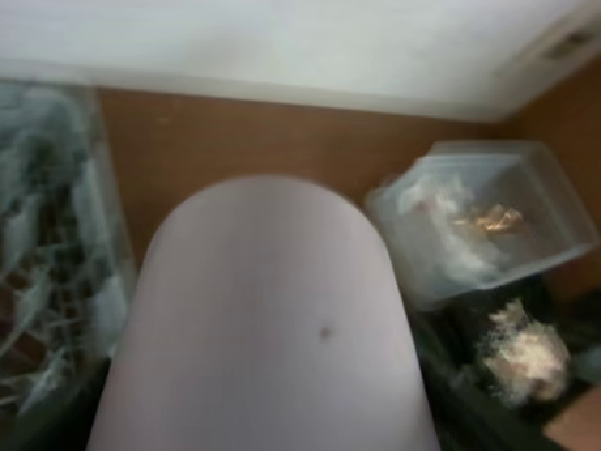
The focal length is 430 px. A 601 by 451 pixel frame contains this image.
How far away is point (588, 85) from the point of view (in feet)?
2.993

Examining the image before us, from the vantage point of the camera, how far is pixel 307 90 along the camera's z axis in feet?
2.049

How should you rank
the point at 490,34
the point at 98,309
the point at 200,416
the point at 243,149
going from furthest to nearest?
1. the point at 490,34
2. the point at 243,149
3. the point at 98,309
4. the point at 200,416

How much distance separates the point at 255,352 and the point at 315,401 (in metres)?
0.013

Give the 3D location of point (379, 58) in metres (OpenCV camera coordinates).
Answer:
(0.112, -0.239, 0.616)

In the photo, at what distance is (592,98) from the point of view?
0.909m

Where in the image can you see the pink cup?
(268, 318)

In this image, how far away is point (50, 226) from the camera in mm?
361

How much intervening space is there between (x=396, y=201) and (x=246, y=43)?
29.7 centimetres

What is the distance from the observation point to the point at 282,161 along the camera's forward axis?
57.4cm

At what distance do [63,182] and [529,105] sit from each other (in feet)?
3.250

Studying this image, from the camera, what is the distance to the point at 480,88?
0.820m

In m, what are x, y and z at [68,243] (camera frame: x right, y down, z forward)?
(-0.205, 0.016, 0.359)

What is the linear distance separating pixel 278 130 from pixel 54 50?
0.955 ft

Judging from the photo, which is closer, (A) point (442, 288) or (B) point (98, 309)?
(B) point (98, 309)

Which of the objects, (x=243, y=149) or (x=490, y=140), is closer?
(x=243, y=149)

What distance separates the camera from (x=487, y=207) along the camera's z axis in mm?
806

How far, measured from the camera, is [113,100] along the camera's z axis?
47.0cm
